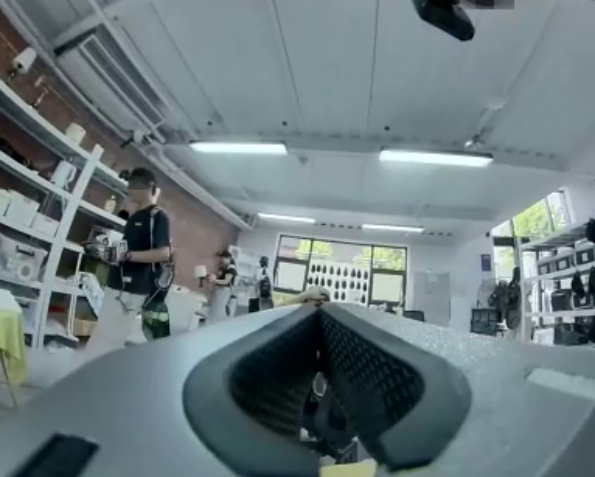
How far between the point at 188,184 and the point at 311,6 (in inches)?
143.82

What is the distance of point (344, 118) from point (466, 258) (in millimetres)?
5441

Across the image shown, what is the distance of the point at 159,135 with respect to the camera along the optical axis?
298.7 centimetres

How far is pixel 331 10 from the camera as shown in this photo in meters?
1.147

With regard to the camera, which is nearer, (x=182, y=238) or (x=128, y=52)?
(x=128, y=52)

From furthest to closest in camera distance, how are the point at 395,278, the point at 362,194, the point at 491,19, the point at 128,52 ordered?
the point at 395,278, the point at 362,194, the point at 128,52, the point at 491,19

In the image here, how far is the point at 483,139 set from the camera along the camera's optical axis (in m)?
2.043

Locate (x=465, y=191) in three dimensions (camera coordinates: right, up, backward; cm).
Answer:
(276.3, 66.5, -326.1)

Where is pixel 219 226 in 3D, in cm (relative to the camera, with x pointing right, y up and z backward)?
(-196.8, 27.5, -591.1)

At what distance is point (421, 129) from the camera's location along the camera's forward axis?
2.173 meters

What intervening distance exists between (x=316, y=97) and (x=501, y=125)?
2.046 m

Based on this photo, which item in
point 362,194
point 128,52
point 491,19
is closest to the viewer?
point 491,19

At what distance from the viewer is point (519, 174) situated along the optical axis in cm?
243.3

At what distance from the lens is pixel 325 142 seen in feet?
8.655

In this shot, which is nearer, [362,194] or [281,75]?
[281,75]

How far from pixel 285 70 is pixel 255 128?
1.056 meters

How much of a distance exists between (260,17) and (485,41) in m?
1.774

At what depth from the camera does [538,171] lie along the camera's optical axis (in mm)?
2101

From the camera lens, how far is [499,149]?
7.034 ft

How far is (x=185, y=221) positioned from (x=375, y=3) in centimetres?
475.8

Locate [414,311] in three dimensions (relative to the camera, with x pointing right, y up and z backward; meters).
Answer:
(2.611, -1.771, -5.074)

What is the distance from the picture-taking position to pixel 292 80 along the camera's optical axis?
1.877 meters

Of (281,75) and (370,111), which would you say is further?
(370,111)
